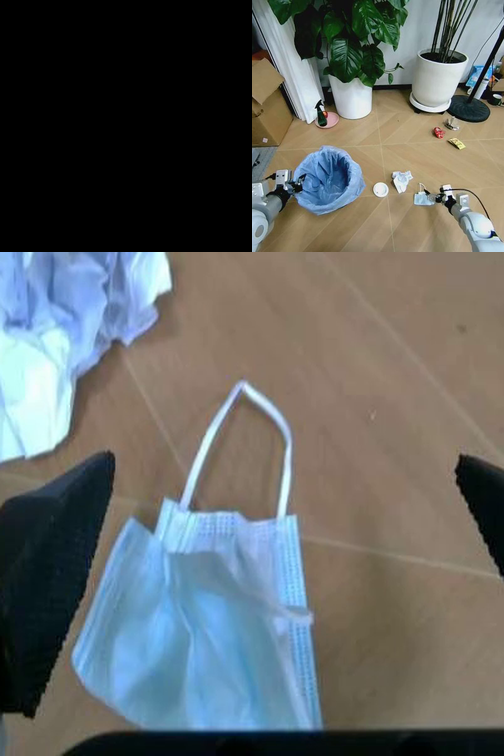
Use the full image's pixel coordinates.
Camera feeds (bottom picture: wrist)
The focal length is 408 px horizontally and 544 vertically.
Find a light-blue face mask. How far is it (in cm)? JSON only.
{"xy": [209, 657], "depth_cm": 18.6}
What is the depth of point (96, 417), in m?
0.258
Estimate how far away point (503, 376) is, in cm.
25.2
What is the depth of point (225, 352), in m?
0.270
